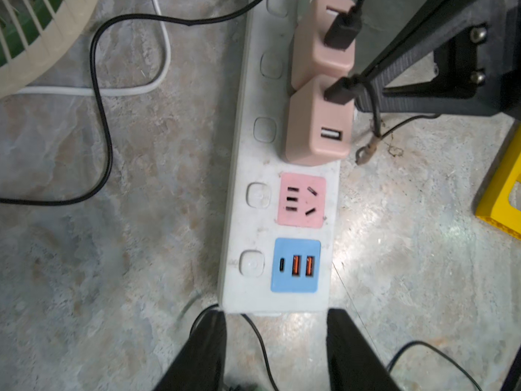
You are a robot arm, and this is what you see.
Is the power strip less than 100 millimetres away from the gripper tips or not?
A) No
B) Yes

B

